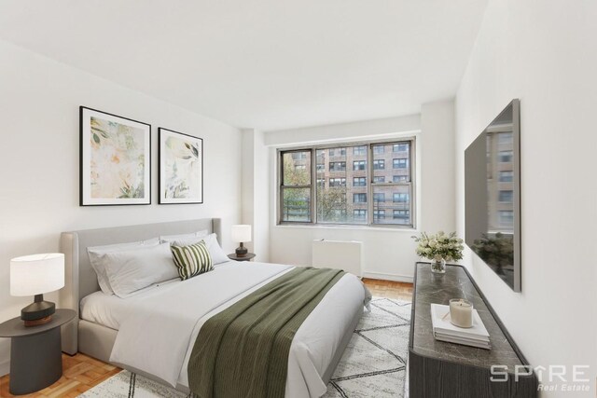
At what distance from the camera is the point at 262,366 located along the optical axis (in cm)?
166

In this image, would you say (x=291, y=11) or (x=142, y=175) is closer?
(x=291, y=11)

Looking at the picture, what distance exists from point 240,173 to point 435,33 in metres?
3.65

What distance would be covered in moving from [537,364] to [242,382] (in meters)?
1.49

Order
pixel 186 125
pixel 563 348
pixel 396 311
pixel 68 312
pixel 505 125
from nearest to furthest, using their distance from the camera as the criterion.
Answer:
pixel 563 348, pixel 505 125, pixel 68 312, pixel 396 311, pixel 186 125

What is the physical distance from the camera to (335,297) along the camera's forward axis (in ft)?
7.88

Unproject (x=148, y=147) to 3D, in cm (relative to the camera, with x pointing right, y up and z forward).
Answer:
(-180, 62, 337)

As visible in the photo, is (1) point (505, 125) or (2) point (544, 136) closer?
(2) point (544, 136)

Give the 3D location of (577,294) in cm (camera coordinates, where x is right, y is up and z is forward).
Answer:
(85, -29, 86)

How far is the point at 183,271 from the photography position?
2920 mm

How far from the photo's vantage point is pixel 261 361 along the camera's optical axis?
167 cm

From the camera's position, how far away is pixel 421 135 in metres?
3.93

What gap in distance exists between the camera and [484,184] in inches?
70.5

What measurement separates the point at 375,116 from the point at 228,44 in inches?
106

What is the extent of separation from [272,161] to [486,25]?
399cm

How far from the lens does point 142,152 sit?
329 cm

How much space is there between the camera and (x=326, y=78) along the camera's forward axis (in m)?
2.97

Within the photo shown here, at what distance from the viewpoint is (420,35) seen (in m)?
2.21

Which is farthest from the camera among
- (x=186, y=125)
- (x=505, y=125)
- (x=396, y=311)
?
(x=186, y=125)

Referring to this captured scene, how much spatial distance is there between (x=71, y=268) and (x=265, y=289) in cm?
170

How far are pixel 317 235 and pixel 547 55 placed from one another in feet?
13.9

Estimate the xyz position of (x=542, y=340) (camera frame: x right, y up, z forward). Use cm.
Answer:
(97, -56, 112)
